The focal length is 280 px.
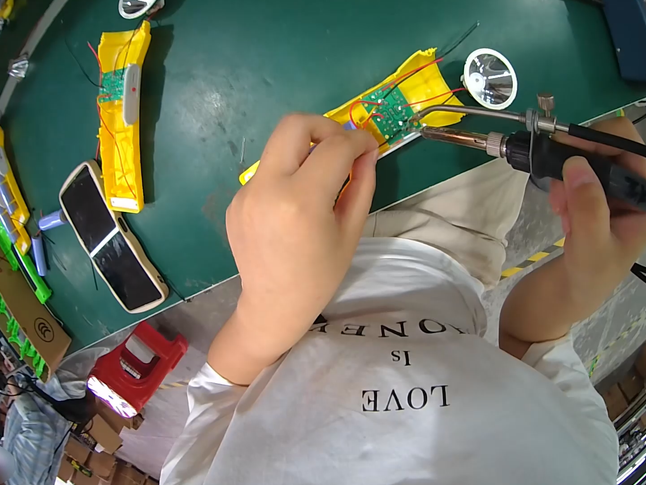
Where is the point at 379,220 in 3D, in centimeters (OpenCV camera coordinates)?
(7.9, -3.0, 38.0)

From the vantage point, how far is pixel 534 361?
205 mm

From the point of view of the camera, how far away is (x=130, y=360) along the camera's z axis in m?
1.23

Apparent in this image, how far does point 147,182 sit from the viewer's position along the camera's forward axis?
205mm

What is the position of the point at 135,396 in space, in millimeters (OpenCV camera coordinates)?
(-876, 707, 930)

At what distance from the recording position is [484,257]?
361mm

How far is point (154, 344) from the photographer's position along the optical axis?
122.4cm

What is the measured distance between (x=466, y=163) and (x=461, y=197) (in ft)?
0.67

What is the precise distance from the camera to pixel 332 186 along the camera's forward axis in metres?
0.12

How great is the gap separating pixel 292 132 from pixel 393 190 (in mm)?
110

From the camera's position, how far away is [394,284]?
30.8cm

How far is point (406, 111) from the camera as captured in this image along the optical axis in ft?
0.51

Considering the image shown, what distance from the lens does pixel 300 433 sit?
0.514 ft

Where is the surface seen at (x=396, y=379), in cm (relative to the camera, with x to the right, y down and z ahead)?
(5.4, 10.1, 18.3)

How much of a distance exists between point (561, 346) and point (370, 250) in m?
0.26
